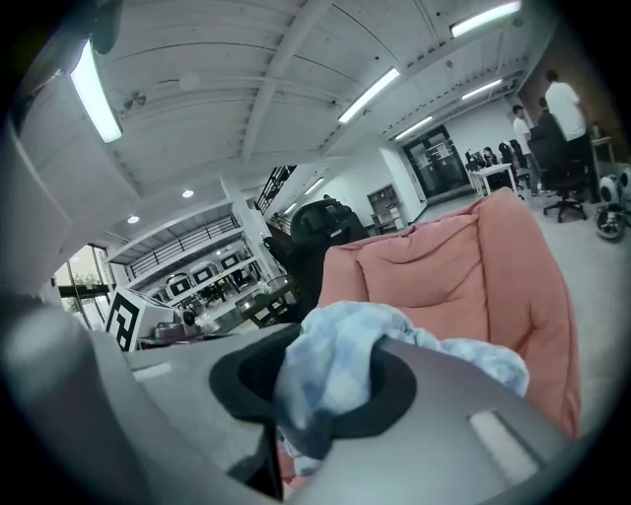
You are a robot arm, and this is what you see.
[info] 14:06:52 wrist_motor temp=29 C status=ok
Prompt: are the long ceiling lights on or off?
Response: they're on

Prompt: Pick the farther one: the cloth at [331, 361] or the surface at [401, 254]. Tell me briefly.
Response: The surface at [401, 254], I'd say.

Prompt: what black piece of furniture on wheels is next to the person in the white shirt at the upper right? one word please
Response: chair

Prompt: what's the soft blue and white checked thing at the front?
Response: it's a piece of checked cloth.

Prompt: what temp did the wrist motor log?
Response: 29 C

